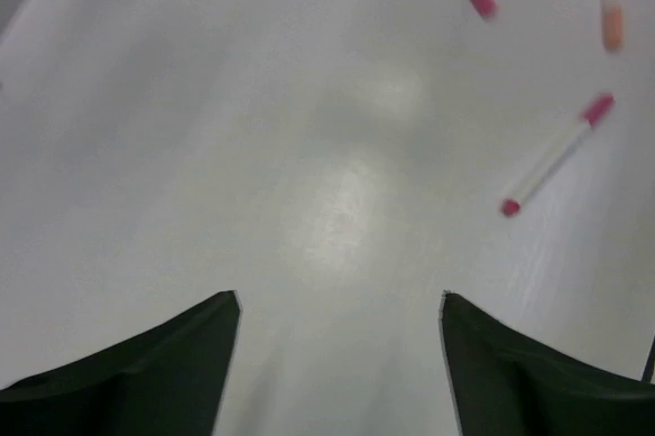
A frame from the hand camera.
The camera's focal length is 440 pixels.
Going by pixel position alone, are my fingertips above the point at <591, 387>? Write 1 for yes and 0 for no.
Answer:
1
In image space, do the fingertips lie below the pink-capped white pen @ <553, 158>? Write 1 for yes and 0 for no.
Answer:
1
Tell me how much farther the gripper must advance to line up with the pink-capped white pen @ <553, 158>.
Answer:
18.4 cm
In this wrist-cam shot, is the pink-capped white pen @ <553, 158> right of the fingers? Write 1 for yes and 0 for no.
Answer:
1
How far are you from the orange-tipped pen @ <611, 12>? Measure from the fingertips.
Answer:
35.6 cm
